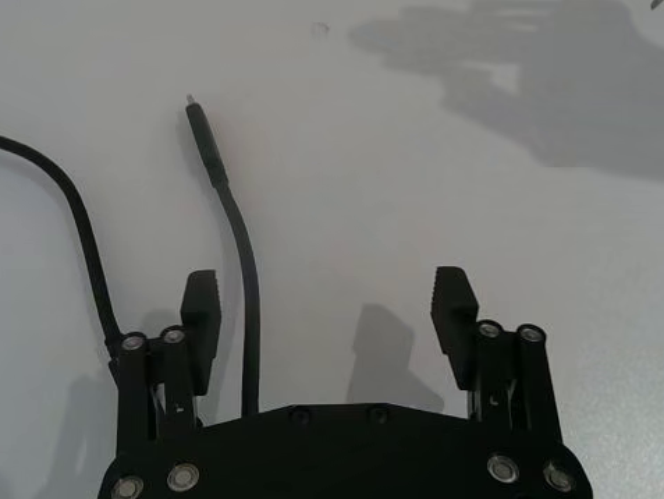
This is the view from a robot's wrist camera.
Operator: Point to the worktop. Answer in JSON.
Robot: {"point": [533, 219]}
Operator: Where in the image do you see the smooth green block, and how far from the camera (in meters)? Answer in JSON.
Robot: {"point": null, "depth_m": null}
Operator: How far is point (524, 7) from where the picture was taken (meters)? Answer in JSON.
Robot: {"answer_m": 0.27}
